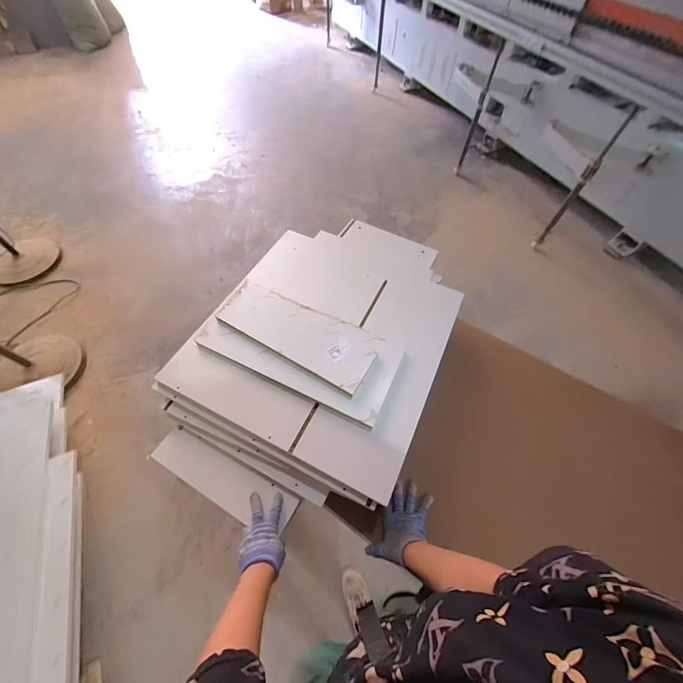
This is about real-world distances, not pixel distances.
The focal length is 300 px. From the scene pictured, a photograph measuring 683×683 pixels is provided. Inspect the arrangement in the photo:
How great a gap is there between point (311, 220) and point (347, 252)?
3.217 feet

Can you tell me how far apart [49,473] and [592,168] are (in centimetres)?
214.9

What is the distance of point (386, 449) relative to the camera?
1.976 ft

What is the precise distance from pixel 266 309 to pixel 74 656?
3.617ft

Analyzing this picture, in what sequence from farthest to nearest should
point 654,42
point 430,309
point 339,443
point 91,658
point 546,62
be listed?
point 546,62, point 654,42, point 91,658, point 430,309, point 339,443

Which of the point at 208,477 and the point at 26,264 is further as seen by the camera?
the point at 26,264

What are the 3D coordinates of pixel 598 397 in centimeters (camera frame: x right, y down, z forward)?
(60.8, 13.2, 71.1)

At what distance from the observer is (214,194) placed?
78.00 inches

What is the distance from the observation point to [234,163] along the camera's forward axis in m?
2.139

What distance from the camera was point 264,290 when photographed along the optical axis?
0.767 meters

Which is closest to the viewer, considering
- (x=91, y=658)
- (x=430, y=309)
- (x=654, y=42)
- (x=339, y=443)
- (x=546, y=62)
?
(x=339, y=443)

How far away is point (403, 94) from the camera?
2.259 m

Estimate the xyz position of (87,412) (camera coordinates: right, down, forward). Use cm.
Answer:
(-108.4, 30.5, 128.3)

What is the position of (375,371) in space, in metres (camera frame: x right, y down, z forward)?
(0.075, 0.066, 0.662)

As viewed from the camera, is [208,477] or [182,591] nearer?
[208,477]

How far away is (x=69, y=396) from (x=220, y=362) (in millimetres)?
1110

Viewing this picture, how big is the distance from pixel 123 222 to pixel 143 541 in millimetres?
1771

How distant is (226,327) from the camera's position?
28.04 inches

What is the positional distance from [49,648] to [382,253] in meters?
1.414

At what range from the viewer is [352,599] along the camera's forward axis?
1.031 metres

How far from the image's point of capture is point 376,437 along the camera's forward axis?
611 millimetres

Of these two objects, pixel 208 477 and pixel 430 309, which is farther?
pixel 430 309

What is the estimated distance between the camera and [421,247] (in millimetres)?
937
